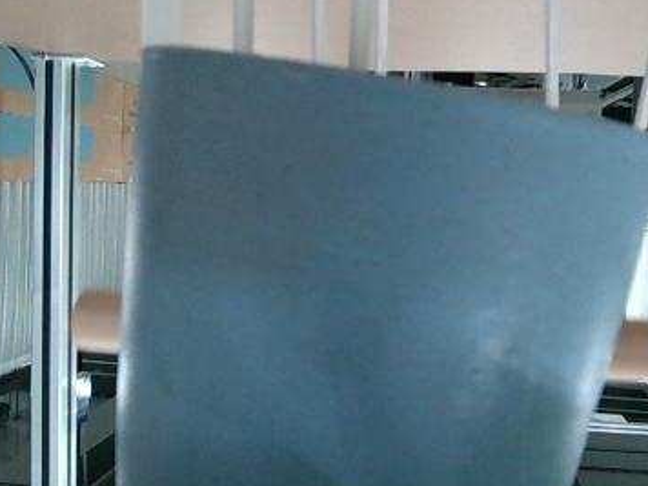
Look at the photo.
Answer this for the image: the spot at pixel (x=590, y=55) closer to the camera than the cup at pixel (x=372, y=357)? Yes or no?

no

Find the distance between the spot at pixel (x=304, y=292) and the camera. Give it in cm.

I'd estimate 8.1 cm.

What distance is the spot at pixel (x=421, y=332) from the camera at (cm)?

8.1 cm from the camera.

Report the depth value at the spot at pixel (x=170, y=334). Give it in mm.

Estimated at 89 mm.

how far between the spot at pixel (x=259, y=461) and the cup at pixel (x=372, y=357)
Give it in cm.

My estimate is 2.0 cm.

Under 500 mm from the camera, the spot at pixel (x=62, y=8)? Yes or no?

no

